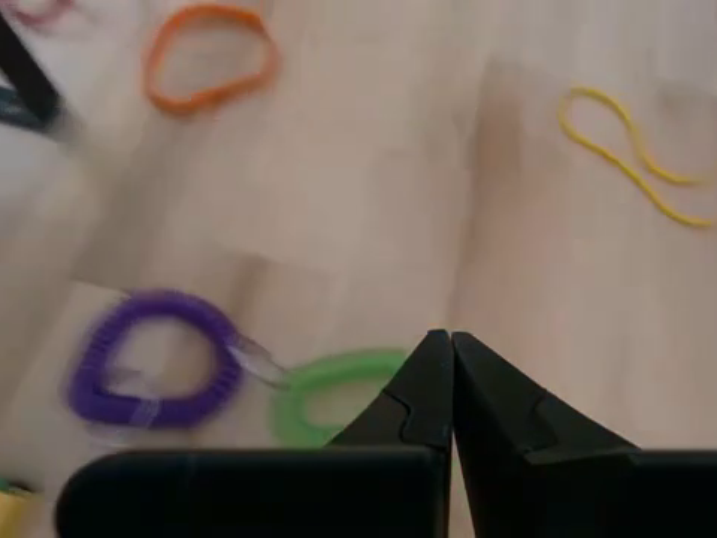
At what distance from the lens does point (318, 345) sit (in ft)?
0.584

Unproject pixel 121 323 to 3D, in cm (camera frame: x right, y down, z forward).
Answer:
(-8.0, 1.9, 17.3)

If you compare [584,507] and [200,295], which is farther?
[200,295]

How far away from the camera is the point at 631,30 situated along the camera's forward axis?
25.9 centimetres

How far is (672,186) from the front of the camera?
21.7 cm

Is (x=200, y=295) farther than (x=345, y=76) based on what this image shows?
No

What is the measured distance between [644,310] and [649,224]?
0.043m

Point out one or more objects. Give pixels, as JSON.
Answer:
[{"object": "yellow band", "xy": [665, 175]}]

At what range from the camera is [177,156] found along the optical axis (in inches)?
8.11

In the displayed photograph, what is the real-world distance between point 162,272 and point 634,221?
7.85 inches

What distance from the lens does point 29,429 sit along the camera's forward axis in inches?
6.39

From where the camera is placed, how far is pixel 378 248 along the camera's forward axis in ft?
0.640

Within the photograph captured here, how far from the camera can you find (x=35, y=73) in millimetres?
188

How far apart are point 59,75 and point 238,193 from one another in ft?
0.314

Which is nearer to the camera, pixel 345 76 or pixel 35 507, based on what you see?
pixel 35 507

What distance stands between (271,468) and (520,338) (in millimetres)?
164

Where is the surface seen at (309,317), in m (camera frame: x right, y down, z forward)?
(-0.017, 0.018, 0.182)

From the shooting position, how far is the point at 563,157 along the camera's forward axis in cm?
21.9
